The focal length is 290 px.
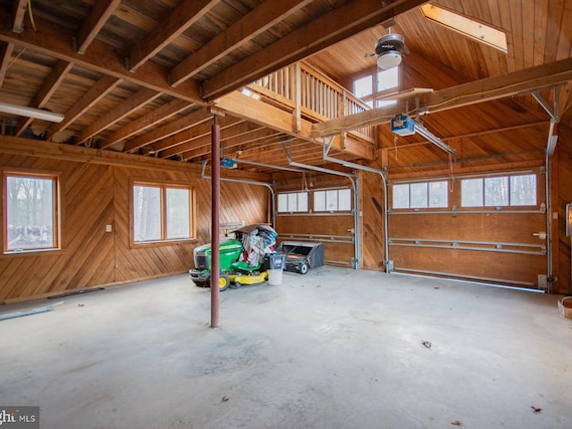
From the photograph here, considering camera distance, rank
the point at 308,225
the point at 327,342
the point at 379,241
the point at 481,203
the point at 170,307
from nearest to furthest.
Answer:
the point at 327,342 → the point at 170,307 → the point at 481,203 → the point at 379,241 → the point at 308,225

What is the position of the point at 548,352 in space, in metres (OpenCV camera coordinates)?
(2.64, 1.39, 2.85)

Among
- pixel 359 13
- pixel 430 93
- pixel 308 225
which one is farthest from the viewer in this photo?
pixel 308 225

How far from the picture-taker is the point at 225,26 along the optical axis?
8.34 ft

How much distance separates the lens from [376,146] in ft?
23.6

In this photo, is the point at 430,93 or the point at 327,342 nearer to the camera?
the point at 327,342

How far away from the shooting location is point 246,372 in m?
2.61

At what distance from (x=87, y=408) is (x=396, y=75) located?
8131mm

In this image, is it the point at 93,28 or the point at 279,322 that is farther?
the point at 279,322

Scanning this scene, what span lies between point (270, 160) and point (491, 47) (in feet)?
15.8

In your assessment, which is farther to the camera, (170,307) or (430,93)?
(170,307)

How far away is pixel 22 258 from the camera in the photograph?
16.7 ft

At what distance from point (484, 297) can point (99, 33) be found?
6.26 m

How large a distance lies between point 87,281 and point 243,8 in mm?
5831

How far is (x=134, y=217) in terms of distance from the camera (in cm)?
653

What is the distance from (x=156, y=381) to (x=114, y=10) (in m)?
2.92

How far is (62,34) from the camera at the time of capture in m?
2.45

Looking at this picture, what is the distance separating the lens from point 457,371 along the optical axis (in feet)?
8.29

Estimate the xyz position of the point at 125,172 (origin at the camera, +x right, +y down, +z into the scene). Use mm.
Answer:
(-3520, -926, 6376)

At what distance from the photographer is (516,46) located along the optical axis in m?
3.49

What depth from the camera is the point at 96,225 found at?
5.93 meters

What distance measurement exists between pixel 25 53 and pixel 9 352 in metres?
3.05

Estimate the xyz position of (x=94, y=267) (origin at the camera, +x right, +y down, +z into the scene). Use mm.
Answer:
(-3859, 1077, 5898)
